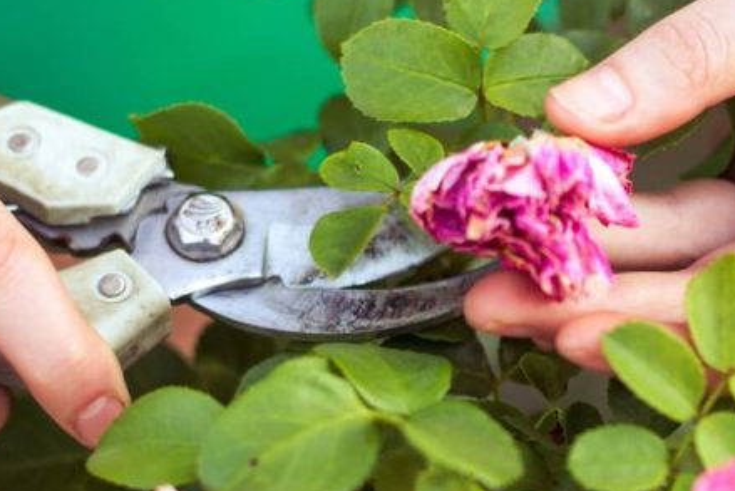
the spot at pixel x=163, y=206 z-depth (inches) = 20.5
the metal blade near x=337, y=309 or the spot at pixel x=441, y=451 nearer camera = spot at pixel x=441, y=451
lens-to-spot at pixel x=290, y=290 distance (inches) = 20.1
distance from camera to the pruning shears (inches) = 19.8
